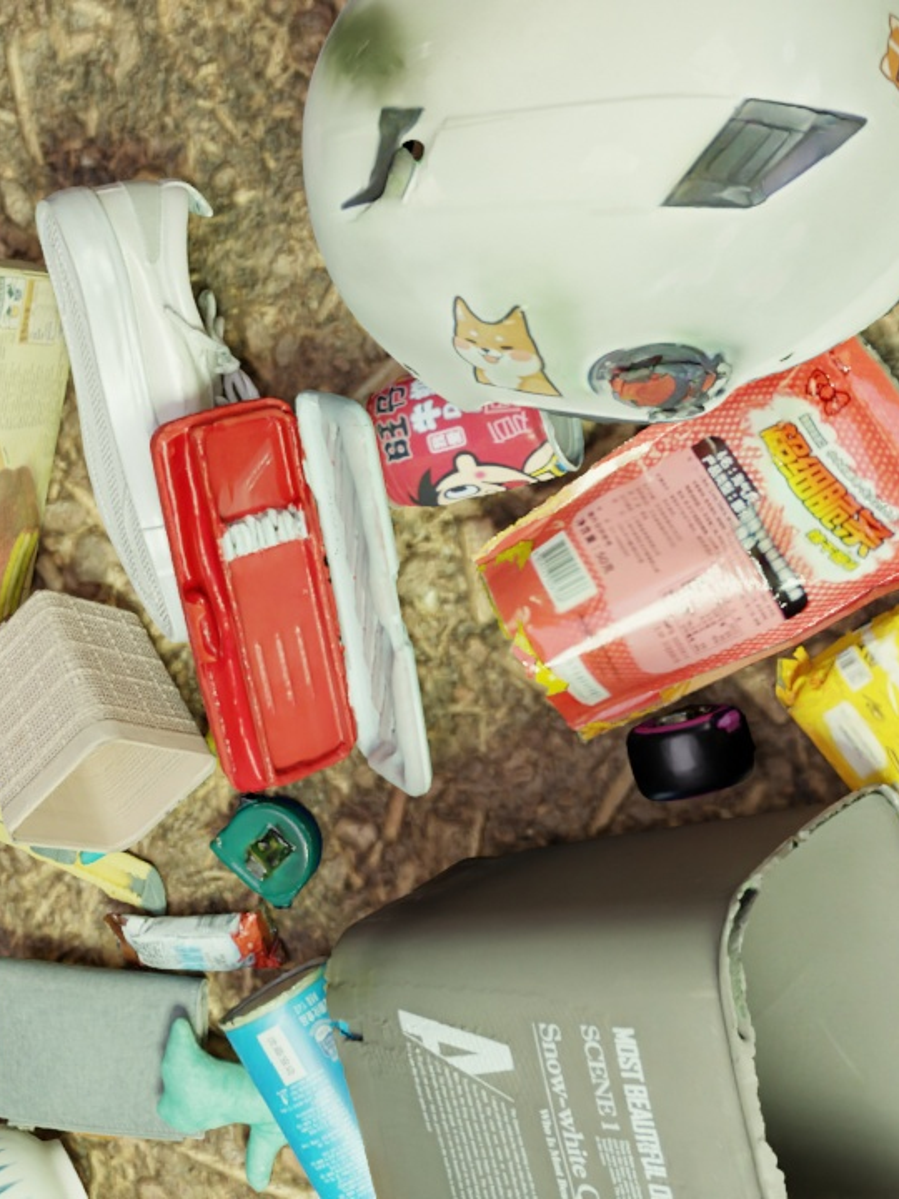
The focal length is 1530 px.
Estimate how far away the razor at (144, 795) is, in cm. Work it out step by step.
Opposite edges: (76, 847), (197, 735)
Real span across the line of sight ~ 9.2 cm
Span in pixels = sqrt((197 - 76)**2 + (847 - 735)**2) = 165 px
Distance from the camera = focal length * real span / span in pixels = 1530 * 9.2 / 165 = 85.3 cm
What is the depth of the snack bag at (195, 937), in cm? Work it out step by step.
Opposite edges: (119, 940), (279, 941)
Real span across the line of sight ~ 9.0 cm
Span in pixels = sqrt((279 - 119)**2 + (941 - 940)**2) = 160 px
Distance from the camera = focal length * real span / span in pixels = 1530 * 9.0 / 160 = 86.1 cm
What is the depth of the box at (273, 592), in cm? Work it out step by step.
Opposite edges: (250, 400), (322, 770)
Real span across the line of sight ~ 18.4 cm
Span in pixels = sqrt((322 - 250)**2 + (770 - 400)**2) = 377 px
Distance from the camera = focal length * real span / span in pixels = 1530 * 18.4 / 377 = 74.7 cm
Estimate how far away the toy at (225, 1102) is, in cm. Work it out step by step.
Opposite edges: (165, 1042), (287, 1142)
Real span across the line of sight ~ 8.8 cm
Span in pixels = sqrt((287 - 165)**2 + (1142 - 1042)**2) = 158 px
Distance from the camera = focal length * real span / span in pixels = 1530 * 8.8 / 158 = 85.2 cm
